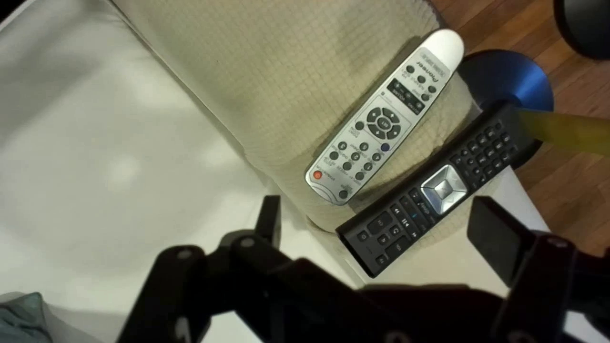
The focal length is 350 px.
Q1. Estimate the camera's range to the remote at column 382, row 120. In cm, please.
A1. 27.5 cm

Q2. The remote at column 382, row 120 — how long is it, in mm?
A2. 165 mm

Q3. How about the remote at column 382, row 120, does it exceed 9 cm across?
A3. nope

